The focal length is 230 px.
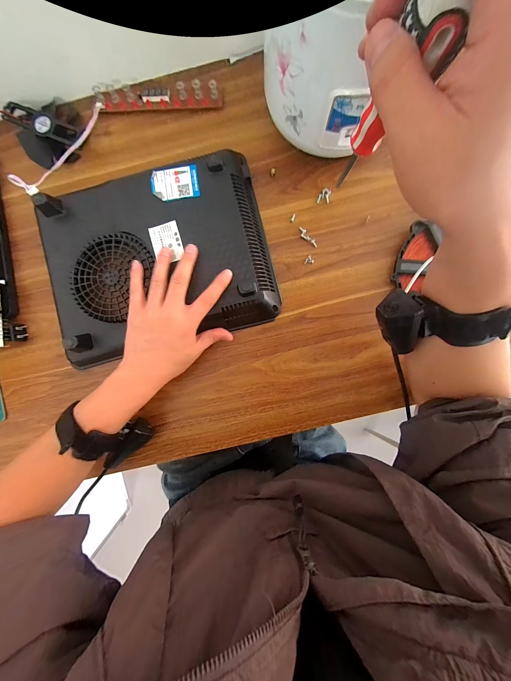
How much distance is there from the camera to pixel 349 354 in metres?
0.350

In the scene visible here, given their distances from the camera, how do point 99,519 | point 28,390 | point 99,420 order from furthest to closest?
point 99,519
point 28,390
point 99,420

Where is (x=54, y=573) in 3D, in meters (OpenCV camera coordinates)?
(-0.165, 0.191, 0.191)

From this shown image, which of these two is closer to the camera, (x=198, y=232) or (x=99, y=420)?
(x=99, y=420)

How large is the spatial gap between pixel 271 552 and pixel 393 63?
1.161 ft

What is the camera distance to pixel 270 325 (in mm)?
357

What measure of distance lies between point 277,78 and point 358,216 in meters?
0.198

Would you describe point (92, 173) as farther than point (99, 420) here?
Yes

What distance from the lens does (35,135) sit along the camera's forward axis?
1.213 feet

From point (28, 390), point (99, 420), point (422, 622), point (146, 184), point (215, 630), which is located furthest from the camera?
point (28, 390)

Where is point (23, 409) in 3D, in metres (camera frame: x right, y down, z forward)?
(-0.368, 0.110, 0.370)

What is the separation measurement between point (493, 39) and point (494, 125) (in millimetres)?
30

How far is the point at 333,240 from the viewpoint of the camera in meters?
0.361

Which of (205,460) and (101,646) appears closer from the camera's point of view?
(101,646)

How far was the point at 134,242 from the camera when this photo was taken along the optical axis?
1.084 ft

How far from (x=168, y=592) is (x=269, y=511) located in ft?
0.383

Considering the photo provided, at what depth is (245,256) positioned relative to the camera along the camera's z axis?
0.322 m

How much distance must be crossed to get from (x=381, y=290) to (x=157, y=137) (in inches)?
17.22

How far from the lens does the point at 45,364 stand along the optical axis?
367 millimetres

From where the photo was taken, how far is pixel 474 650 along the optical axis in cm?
12.2

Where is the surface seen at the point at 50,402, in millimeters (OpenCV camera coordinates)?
(-324, 98, 368)

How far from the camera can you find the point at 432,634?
128mm

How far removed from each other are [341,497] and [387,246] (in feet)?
1.132
